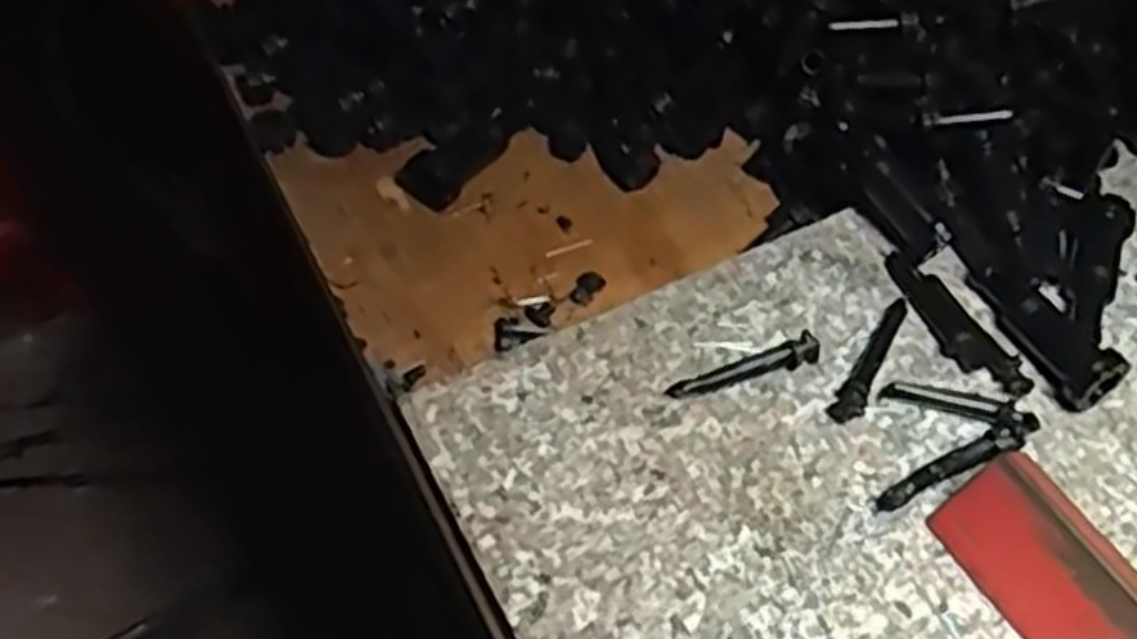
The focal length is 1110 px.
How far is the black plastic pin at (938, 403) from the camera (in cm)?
40.1
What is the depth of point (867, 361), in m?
0.406
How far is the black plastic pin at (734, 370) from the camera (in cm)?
40.1
